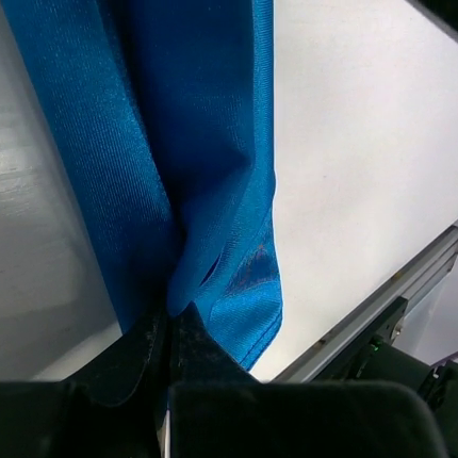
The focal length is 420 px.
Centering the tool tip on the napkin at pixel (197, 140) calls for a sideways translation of 0.3 inches to the right.
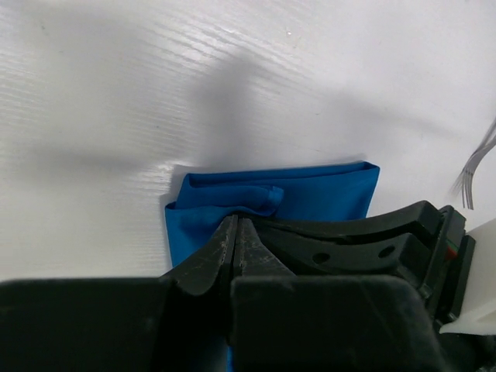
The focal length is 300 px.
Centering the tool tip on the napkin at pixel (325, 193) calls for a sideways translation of 2.6 inches to the right.
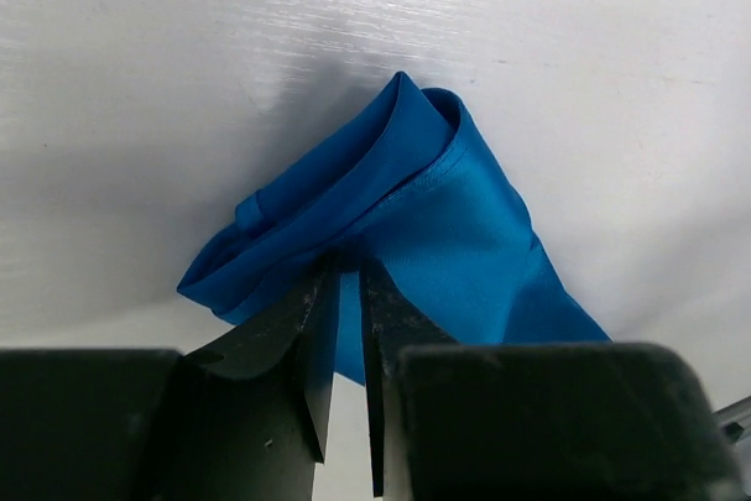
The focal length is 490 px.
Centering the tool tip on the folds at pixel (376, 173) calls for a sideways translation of 0.3 inches to the right.
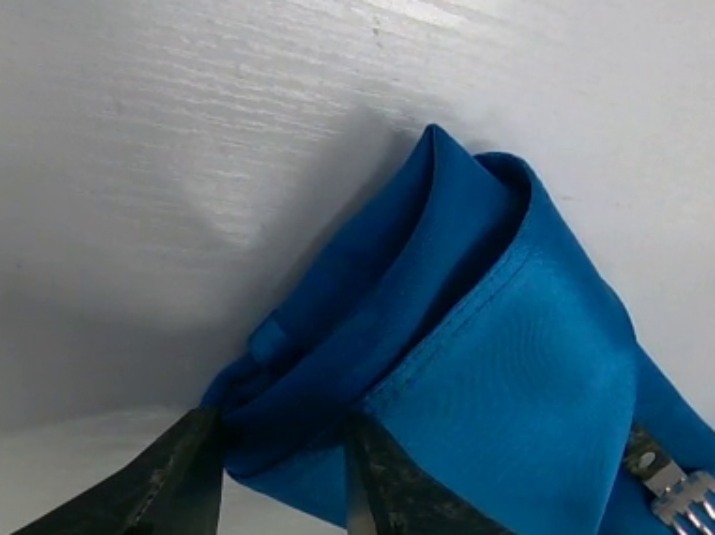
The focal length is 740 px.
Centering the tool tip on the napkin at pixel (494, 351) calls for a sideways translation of 1.8 inches to the right.
